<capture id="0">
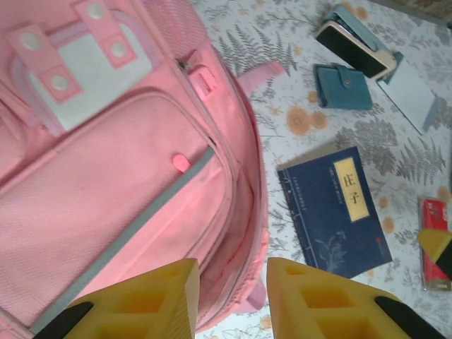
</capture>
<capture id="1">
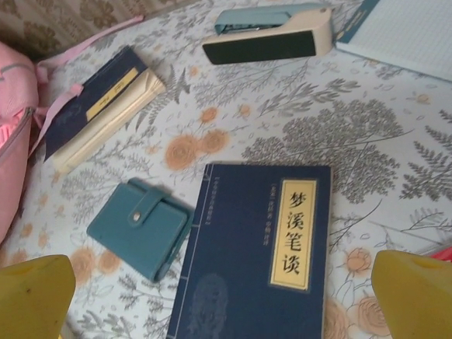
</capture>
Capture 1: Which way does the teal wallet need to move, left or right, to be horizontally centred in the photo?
right
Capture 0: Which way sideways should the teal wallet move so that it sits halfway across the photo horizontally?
left
